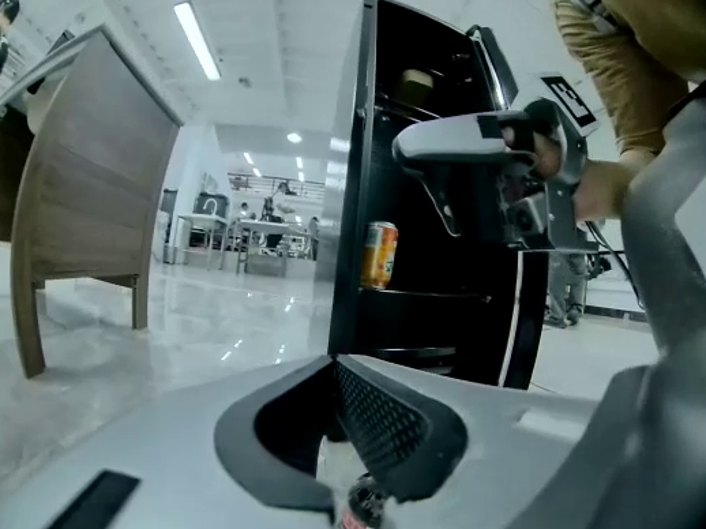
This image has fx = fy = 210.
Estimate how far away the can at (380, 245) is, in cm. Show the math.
Physical size ~ 10.9 cm
Endpoints: (374, 286), (384, 222)
Size in the image = sqrt((384 - 374)**2 + (286 - 222)**2) = 65 px
Distance = focal length * physical size / size in the image = 210 * 10.9 / 65 = 35.2 cm
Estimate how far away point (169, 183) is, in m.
3.147
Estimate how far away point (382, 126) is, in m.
0.458
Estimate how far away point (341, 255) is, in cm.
27.5
